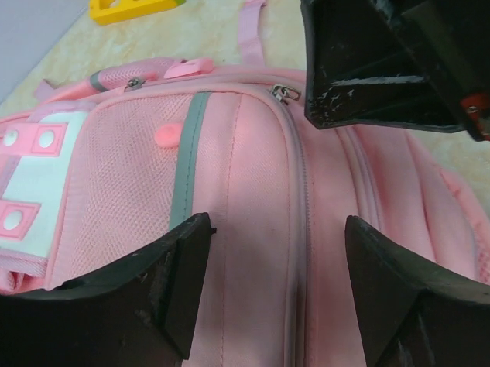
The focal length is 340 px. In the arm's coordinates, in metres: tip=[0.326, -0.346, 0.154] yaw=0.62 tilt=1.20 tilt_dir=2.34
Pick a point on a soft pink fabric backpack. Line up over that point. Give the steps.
Soft pink fabric backpack: at (172, 138)
Spot straight below the gripper: (274, 224)
Gap right in the picture ≈ -0.053 m
Gap up in the picture ≈ 0.045 m
Picture right, in the arm's axes = (cos(yaw), sin(yaw)) = (cos(0.62), sin(0.62)) = (0.814, 0.581)
Picture up, in the arm's axes = (-sin(yaw), cos(yaw)) = (-0.581, 0.814)
Move = gap right × picture right + gap up × picture up = -0.053 × (0.814, 0.581) + 0.045 × (-0.581, 0.814) = (-0.069, 0.006) m
Goal = tip + move = (0.326, -0.346) + (-0.069, 0.006) = (0.257, -0.340) m
Distance to move = √((-0.069)² + 0.006²) = 0.069 m
Lined up before the move (within 0.02 m)? 0.069 ≥ 0.02, so no
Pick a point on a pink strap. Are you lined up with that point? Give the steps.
Pink strap: at (249, 42)
Spot straight below the gripper: (274, 224)
Gap right in the picture ≈ -0.075 m
Gap up in the picture ≈ 0.218 m
Picture right, in the arm's axes = (cos(yaw), sin(yaw)) = (cos(0.62), sin(0.62)) = (0.814, 0.581)
Picture up, in the arm's axes = (-sin(yaw), cos(yaw)) = (-0.581, 0.814)
Move = gap right × picture right + gap up × picture up = -0.075 × (0.814, 0.581) + 0.218 × (-0.581, 0.814) = (-0.188, 0.134) m
Goal = tip + move = (0.326, -0.346) + (-0.188, 0.134) = (0.138, -0.212) m
Distance to move = √((-0.188)² + 0.134²) = 0.231 m
Lined up (within 0.02 m)? 0.231 ≥ 0.02, so no
